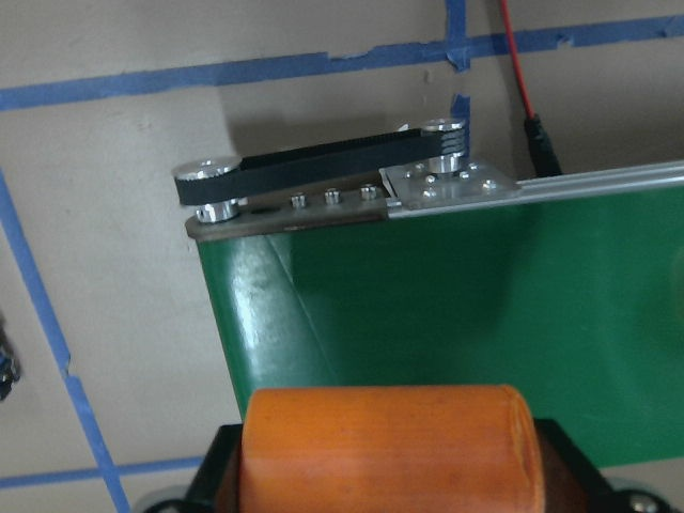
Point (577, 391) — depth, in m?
0.231 metres
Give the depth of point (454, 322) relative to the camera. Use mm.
212 millimetres
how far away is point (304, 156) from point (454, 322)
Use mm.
94 millimetres
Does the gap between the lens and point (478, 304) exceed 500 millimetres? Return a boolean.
false
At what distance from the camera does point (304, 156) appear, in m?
0.199 metres
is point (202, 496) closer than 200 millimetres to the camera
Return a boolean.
true
